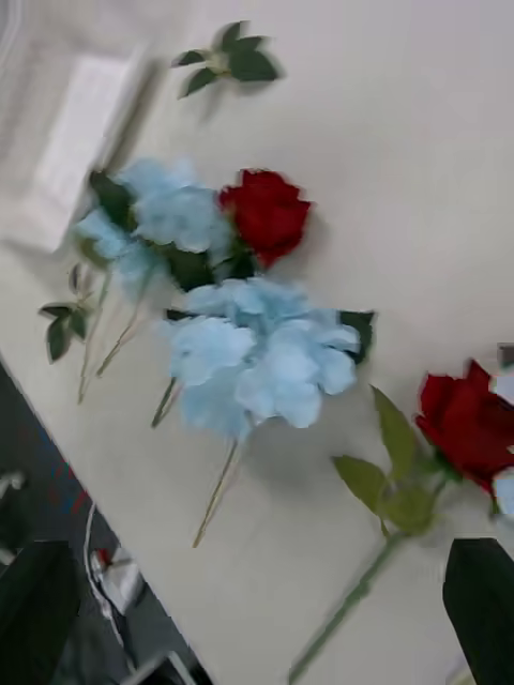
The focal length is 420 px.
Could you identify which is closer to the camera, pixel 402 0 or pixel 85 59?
pixel 402 0

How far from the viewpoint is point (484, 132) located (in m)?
0.32

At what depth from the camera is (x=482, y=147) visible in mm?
320

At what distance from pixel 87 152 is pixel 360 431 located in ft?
2.05

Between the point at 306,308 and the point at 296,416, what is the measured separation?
0.11m

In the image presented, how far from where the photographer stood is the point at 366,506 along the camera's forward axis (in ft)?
1.10

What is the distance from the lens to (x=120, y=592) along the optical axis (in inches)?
60.50

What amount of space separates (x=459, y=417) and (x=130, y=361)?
414 mm

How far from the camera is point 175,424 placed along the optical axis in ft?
1.59

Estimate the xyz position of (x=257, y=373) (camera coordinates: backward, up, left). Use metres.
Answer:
(-0.299, -0.021, -0.004)

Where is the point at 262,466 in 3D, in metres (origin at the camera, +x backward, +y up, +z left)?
(-0.404, -0.117, -0.011)

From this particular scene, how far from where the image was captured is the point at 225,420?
31.5 cm

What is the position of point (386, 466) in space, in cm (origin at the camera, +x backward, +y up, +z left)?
(-33.3, -9.7, -10.7)

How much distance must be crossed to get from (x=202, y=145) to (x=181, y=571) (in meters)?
0.50

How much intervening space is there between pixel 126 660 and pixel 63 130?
1737mm

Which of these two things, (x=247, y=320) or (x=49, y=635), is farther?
(x=247, y=320)

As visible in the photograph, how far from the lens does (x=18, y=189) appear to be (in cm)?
77.5

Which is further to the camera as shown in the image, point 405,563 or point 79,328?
point 79,328

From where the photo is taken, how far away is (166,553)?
0.47 m

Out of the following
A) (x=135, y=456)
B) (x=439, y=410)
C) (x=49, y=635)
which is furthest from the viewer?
(x=135, y=456)

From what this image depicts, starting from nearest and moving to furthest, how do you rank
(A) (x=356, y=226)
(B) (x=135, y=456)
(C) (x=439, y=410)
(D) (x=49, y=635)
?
(D) (x=49, y=635)
(C) (x=439, y=410)
(A) (x=356, y=226)
(B) (x=135, y=456)

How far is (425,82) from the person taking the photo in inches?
13.94

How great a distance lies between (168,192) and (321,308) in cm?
19.2
